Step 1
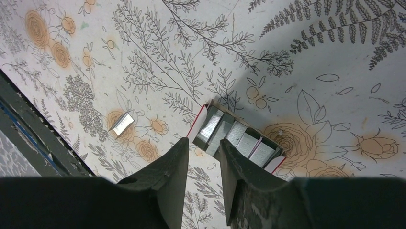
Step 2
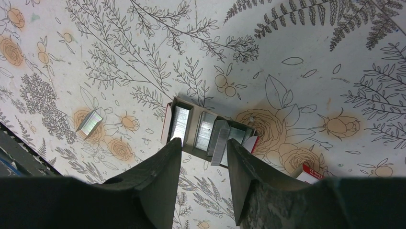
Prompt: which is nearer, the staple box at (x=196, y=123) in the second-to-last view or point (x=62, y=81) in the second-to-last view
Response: staple box at (x=196, y=123) in the second-to-last view

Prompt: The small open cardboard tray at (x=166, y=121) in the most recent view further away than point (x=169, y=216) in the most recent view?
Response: yes

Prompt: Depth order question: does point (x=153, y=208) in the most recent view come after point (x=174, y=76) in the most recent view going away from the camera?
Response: no

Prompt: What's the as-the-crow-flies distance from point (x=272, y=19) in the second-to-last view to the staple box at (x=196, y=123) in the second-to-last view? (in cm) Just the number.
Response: 10.0

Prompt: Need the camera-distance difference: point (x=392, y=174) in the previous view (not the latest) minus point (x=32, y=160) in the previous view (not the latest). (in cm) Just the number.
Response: -21.5

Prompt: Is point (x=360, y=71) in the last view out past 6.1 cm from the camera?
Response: yes

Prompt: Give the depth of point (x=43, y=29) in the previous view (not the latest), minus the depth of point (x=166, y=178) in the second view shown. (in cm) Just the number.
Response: 13.4

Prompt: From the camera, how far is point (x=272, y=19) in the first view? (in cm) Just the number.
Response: 13.2

